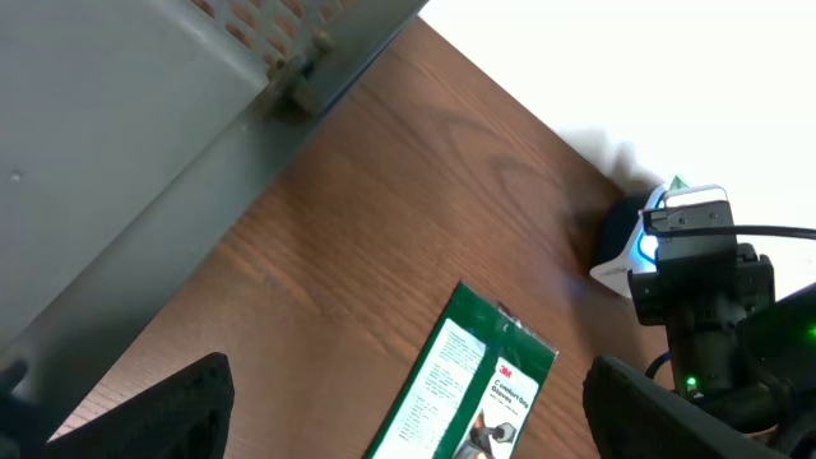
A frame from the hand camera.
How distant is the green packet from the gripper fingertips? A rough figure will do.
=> 337 millimetres
